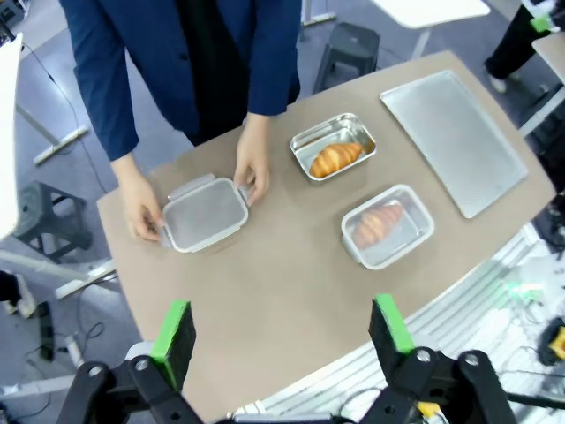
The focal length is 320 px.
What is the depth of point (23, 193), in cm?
125.3
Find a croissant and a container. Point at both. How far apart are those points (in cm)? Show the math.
Croissant: pixel (334, 156), depth ≈ 70.5 cm
Container: pixel (415, 227), depth ≈ 69.7 cm
Gap in the image plane ≈ 24.8 cm
Depth gap = 70.5 − 69.7 = 0.8 cm
Distance = √(gap in the image plane² + depth gap²) = √(24.8² + 0.8²) = 24.8 cm
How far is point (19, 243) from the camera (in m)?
1.604
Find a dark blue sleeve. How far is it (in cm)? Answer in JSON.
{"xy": [99, 49], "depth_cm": 47.6}
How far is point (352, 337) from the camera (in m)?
0.634
